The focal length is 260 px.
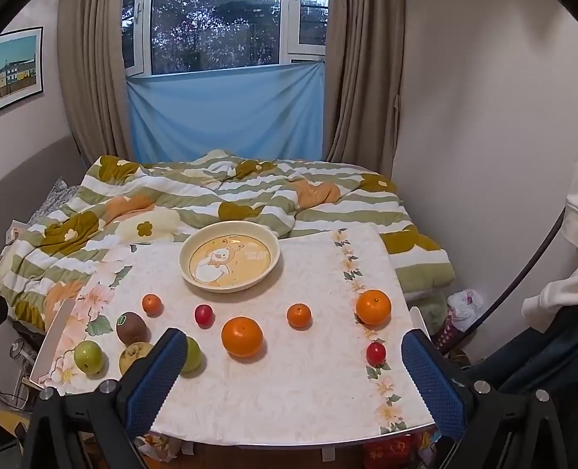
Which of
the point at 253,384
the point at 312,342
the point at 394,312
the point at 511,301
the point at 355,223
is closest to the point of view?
the point at 253,384

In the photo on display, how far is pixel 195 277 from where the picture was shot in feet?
1.487

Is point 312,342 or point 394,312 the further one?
point 394,312

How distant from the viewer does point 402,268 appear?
25.69 inches

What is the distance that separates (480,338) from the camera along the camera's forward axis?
2.181 ft

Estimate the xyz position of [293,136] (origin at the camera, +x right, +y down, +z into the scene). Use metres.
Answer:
(0.026, -0.660, 1.624)

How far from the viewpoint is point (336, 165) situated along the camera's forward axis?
1.413m

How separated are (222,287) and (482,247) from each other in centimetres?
83.7

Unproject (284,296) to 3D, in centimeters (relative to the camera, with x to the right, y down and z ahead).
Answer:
(-0.8, 10.7, 43.1)

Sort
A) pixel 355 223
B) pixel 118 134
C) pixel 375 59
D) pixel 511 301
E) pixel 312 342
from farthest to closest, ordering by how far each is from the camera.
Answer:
pixel 118 134 > pixel 375 59 > pixel 355 223 > pixel 511 301 > pixel 312 342

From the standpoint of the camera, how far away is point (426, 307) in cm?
68.4

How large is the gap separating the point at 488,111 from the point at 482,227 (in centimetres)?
41.6

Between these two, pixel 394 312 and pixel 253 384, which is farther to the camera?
pixel 394 312

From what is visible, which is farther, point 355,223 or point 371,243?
point 355,223

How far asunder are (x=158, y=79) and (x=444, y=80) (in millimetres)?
1622

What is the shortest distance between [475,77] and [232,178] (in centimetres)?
120.9

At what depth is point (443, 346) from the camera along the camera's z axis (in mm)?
790

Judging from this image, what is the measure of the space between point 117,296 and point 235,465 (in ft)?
2.579

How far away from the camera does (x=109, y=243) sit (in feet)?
2.675

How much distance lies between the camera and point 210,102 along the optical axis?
1.443 metres

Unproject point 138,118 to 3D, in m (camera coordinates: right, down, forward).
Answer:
(-1.029, -0.833, 1.414)

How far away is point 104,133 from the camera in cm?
124.6

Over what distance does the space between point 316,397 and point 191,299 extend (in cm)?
26.8
